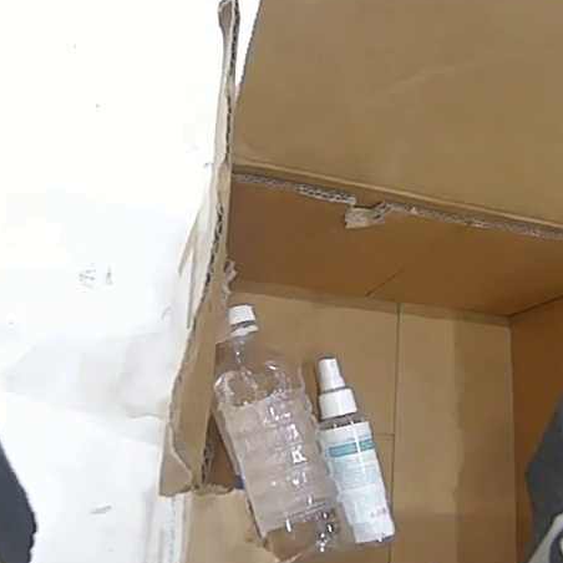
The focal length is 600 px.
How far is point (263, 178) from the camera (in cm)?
32.0
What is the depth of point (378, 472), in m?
0.437
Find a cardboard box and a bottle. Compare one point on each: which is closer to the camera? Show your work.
Cardboard box: at (465, 166), depth: about 32.2 cm
Bottle: at (260, 395), depth: about 41.4 cm
Compare the depths: 32.2 < 41.4
Closer to the camera: cardboard box
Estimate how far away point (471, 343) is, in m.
0.511
